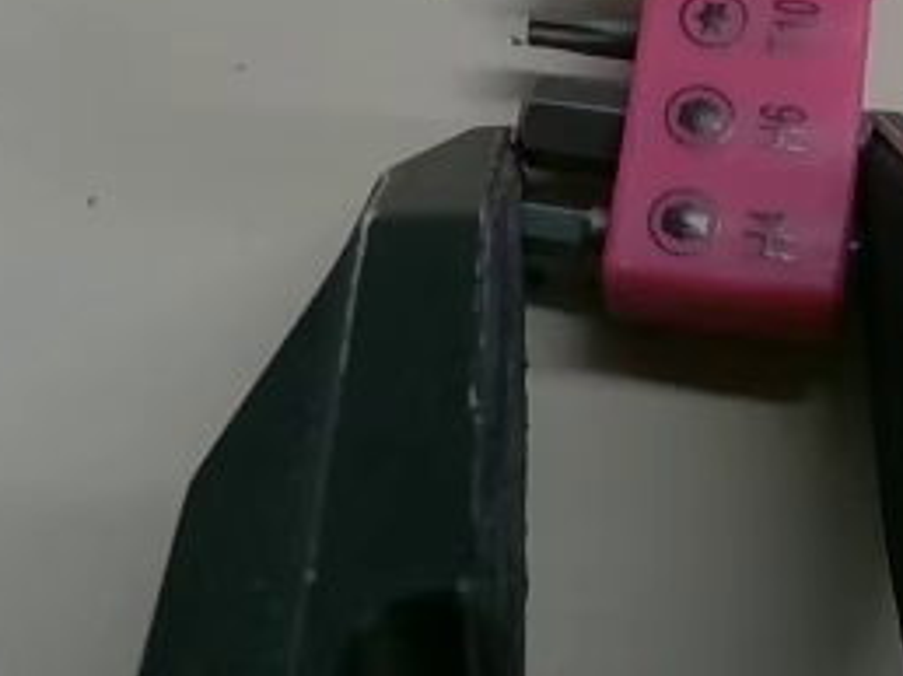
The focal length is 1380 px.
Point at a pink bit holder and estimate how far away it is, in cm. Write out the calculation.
Location: (757, 5)
Edge pixels: (642, 11), (868, 37)
Size in pixels = sqrt((868 - 642)^2 + (37 - 11)^2) = 227 px
True size ≈ 1.5 cm
Distance = focal length * true size / size in pixels = 1380 * 1.5 / 227 = 9.1 cm
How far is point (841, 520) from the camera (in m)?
0.09
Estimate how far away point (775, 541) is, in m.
0.09
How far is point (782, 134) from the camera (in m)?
0.09
